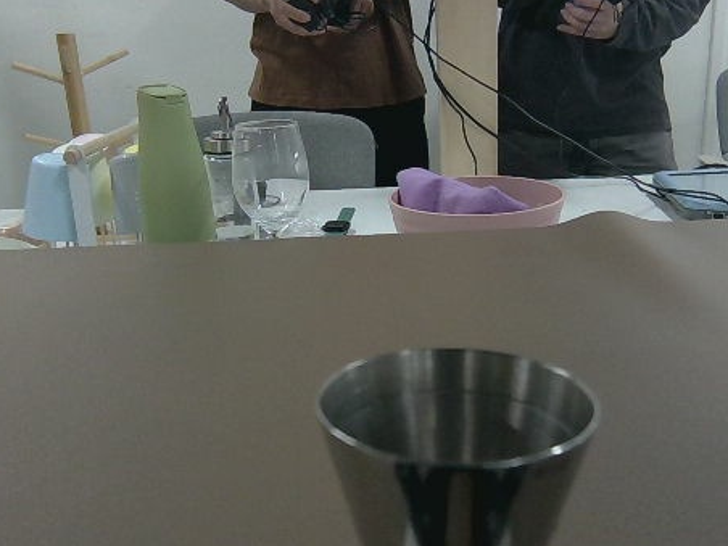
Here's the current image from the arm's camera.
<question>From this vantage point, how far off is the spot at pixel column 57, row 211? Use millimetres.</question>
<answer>802 mm</answer>
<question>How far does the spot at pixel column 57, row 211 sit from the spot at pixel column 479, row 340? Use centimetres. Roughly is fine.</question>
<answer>54 cm</answer>
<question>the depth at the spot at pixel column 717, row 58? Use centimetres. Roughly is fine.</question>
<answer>243 cm</answer>
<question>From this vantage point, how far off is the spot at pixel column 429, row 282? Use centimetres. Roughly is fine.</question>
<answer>54 cm</answer>
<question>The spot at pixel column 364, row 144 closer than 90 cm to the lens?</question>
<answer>No</answer>
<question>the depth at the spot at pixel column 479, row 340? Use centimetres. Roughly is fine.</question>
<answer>44 cm</answer>
